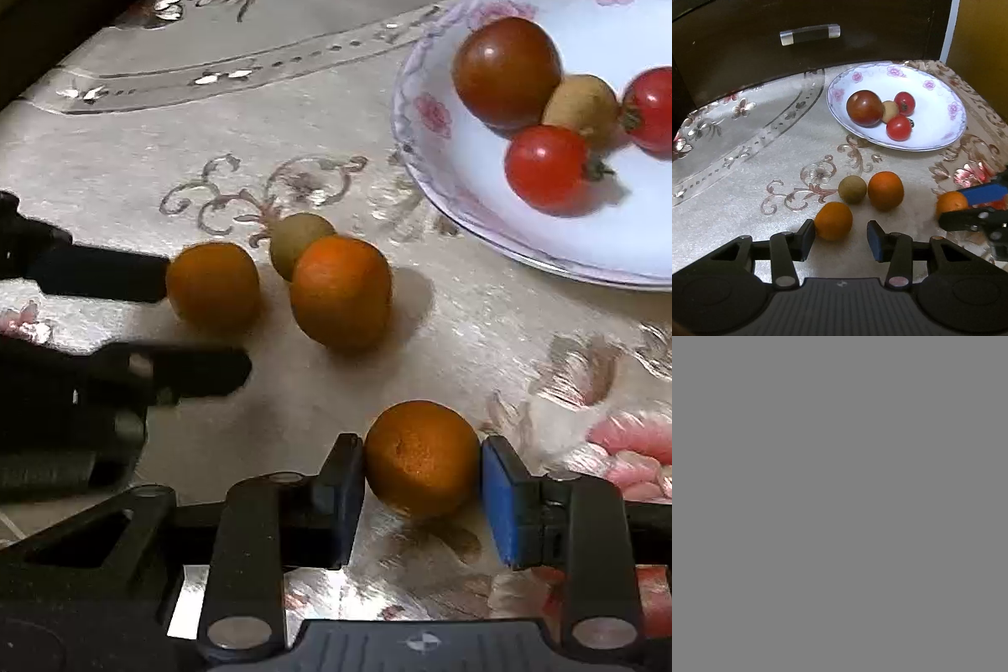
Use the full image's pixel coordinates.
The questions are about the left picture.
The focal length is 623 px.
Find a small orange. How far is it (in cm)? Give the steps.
Pixel: (421, 457)
Opposite edges: (421, 400), (421, 523)
Size in the image = 523 - 400 = 123 px
Physical size ~ 2.8 cm
Distance = focal length * physical size / size in the image = 623 * 2.8 / 123 = 14.2 cm
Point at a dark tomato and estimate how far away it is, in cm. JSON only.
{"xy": [506, 72], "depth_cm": 20.2}
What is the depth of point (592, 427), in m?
0.17
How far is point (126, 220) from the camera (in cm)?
25.6
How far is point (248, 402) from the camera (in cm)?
19.7
